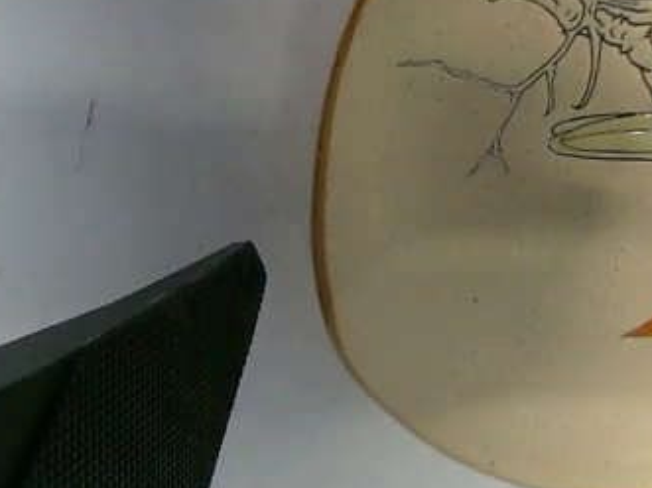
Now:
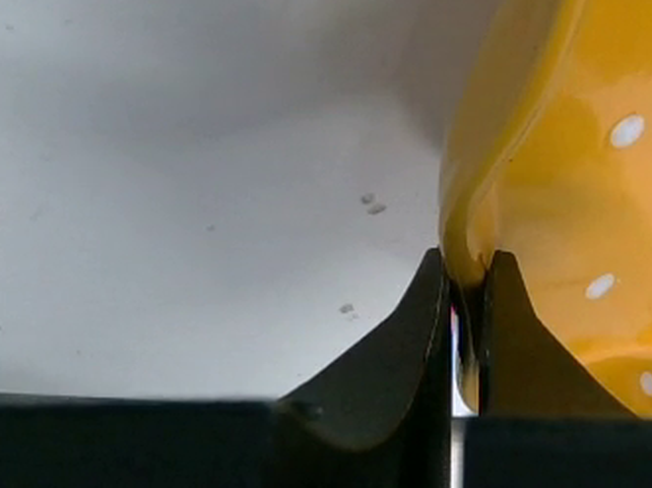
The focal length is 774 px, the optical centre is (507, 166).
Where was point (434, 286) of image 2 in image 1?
on the gripper
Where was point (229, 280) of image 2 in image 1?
out of view
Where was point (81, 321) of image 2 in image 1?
out of view
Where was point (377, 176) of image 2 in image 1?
out of view
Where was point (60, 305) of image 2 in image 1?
out of view
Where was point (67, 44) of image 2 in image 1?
out of view
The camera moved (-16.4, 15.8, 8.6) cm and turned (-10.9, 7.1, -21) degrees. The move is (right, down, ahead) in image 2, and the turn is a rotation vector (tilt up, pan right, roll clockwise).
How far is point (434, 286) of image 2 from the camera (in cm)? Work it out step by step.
Match in image 1: it moves with the camera, so can't triangulate
Depth ≈ 11.9 cm
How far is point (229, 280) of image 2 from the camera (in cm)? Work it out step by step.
Match in image 1: out of view, so can't triangulate
Depth ≈ 20.4 cm
